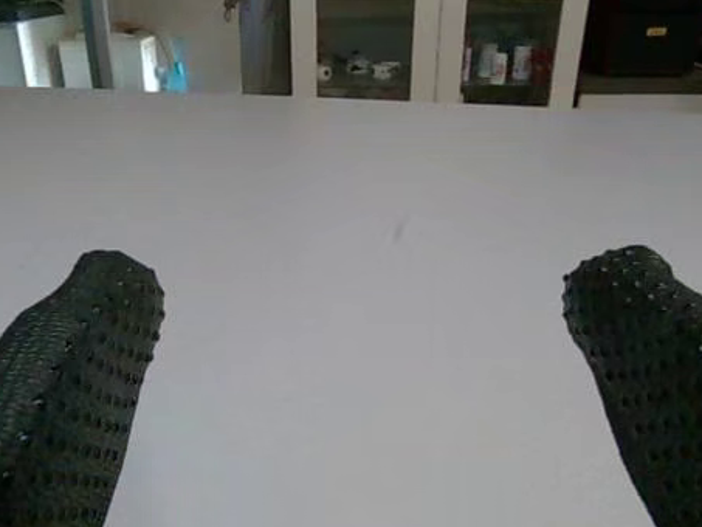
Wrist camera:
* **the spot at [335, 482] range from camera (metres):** 0.212
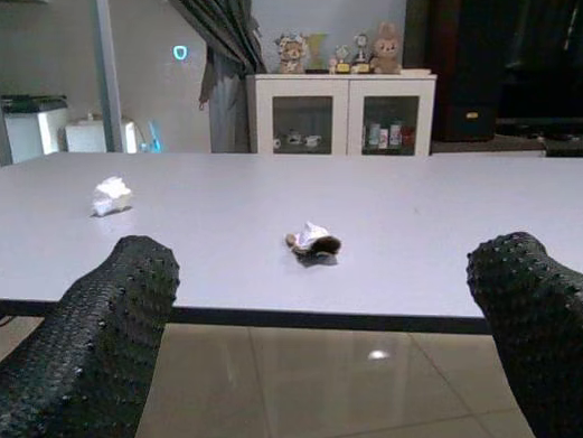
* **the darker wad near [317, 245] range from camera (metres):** 0.441
